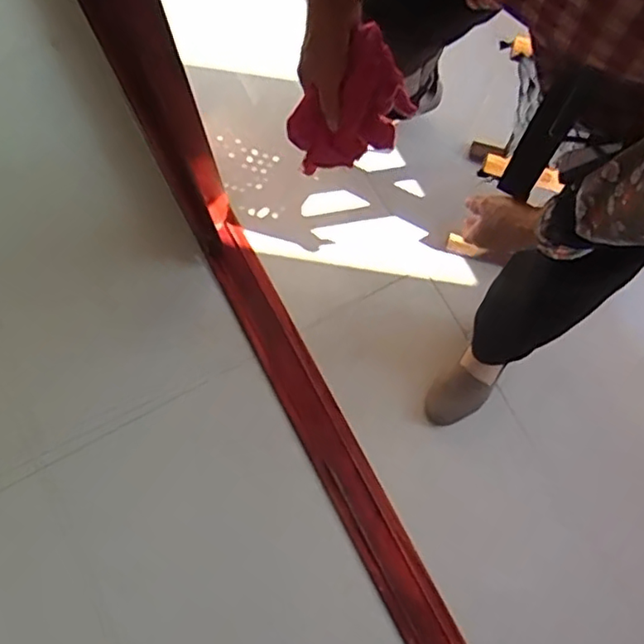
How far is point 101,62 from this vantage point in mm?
1876

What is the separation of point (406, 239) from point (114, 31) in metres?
0.742

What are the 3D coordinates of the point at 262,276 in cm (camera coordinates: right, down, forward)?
(-11.3, -8.6, 118.0)

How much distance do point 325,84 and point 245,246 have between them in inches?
25.07

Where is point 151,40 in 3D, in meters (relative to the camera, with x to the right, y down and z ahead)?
(-0.184, -0.304, 0.665)

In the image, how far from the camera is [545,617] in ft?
5.125

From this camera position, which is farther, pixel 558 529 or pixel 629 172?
pixel 558 529

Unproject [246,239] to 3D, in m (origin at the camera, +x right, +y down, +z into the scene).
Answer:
(-0.149, -0.162, 1.211)

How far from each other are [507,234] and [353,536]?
682 mm

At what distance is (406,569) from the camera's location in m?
1.085

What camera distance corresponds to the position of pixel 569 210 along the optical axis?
21.64 inches

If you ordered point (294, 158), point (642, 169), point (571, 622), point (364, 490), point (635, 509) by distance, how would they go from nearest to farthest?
1. point (642, 169)
2. point (364, 490)
3. point (294, 158)
4. point (571, 622)
5. point (635, 509)

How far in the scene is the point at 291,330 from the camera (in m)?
1.161

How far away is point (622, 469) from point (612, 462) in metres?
0.033

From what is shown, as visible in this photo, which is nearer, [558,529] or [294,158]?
[294,158]

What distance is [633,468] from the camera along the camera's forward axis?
1.790m

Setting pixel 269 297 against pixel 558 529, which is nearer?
pixel 269 297

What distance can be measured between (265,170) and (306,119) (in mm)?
660

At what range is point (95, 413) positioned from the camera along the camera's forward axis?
47.32 inches

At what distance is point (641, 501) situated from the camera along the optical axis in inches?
68.21

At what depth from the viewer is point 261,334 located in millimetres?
1142

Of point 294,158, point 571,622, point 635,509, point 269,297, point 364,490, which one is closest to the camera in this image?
point 364,490

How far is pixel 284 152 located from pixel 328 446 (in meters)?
0.614
